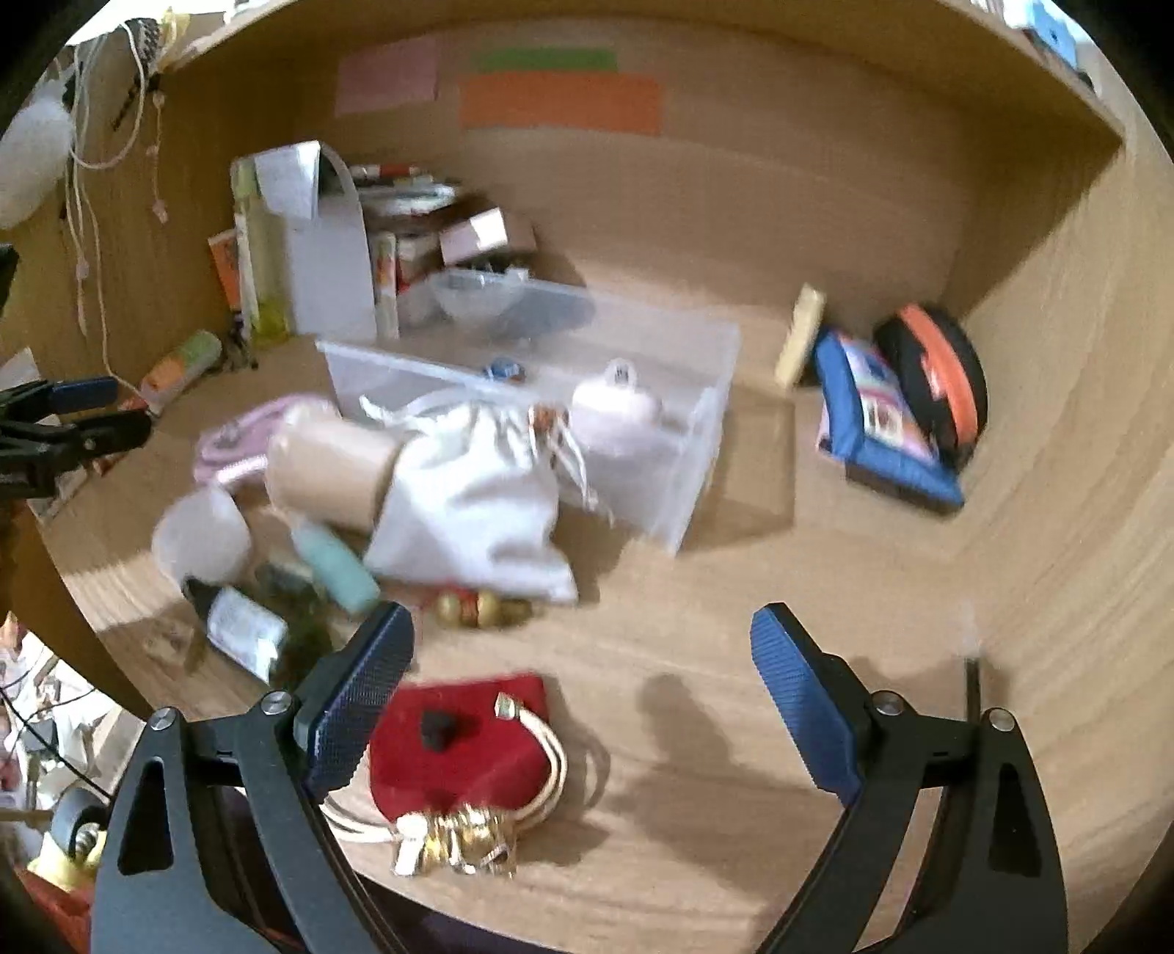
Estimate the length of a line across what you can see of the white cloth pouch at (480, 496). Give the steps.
Real span ≈ 8.3 cm
Edges: (385, 498), (559, 495)
Span in pixels = √((559 − 385)² + (498 − 495)²) = 174 px
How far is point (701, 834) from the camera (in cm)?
14.1
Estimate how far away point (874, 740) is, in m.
0.06
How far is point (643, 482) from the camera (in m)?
0.23
